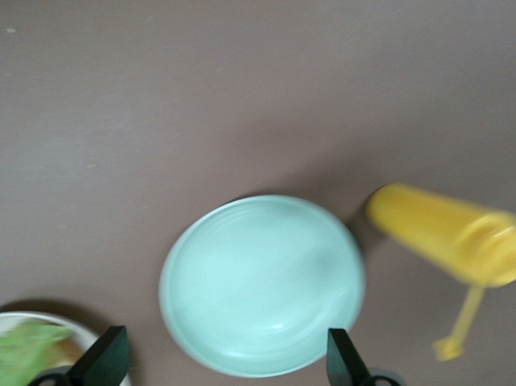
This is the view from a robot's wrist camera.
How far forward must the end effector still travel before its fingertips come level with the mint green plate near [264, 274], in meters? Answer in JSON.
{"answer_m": 0.191}
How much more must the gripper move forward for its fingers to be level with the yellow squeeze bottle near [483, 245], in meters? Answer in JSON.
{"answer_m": 0.049}
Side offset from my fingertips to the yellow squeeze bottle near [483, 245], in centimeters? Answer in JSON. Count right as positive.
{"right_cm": 15.4}
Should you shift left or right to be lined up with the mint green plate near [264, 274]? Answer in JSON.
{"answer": "right"}
